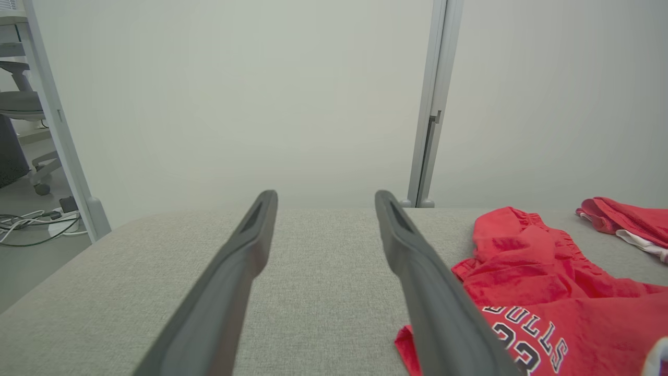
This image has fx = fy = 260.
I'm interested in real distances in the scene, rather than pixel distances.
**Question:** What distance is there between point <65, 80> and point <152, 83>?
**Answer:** It's about 25.7 cm.

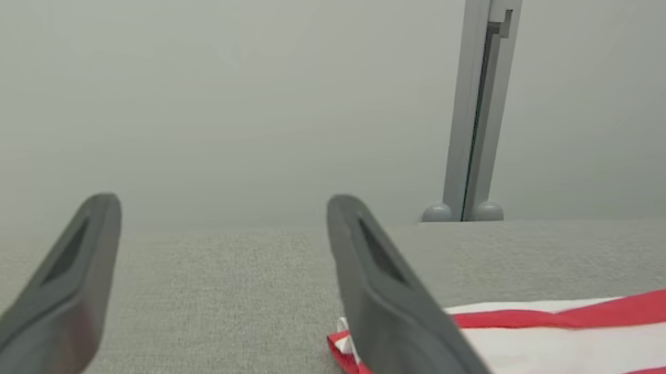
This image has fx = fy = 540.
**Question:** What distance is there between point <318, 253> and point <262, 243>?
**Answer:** It's about 5.0 cm.

